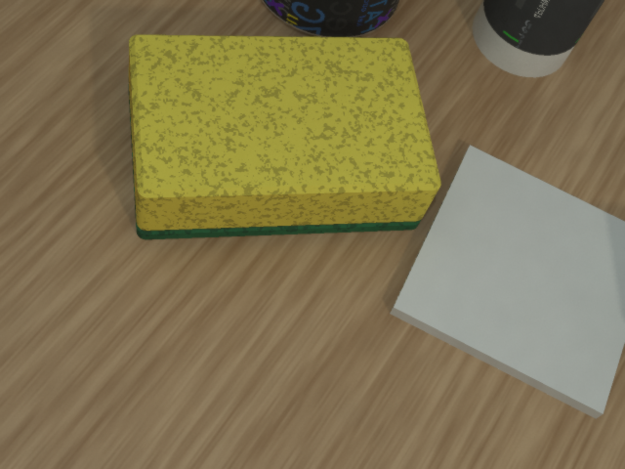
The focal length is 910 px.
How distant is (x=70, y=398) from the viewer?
29.6 centimetres

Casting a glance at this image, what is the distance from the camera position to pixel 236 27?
0.383 m

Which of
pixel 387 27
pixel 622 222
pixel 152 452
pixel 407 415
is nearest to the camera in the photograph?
pixel 152 452

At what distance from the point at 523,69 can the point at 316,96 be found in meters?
0.112

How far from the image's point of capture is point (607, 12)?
1.405ft

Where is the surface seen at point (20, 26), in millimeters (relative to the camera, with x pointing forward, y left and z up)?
(363, 117, 83)

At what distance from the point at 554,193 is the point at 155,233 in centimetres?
15.8

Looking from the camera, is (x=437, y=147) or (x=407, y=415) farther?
(x=437, y=147)

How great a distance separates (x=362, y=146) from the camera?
0.325 m

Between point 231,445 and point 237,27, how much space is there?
17.8cm

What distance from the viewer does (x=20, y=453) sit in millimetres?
284

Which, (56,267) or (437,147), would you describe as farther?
(437,147)

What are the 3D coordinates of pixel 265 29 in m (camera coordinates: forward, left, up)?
(0.385, 0.020, 0.087)

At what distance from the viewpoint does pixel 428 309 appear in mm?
328

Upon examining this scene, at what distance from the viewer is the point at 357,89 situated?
1.105 ft

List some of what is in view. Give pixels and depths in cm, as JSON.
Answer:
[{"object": "tile", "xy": [523, 281], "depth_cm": 34.1}]

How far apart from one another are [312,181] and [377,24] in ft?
0.348

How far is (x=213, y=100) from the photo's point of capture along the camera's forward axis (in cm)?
32.3
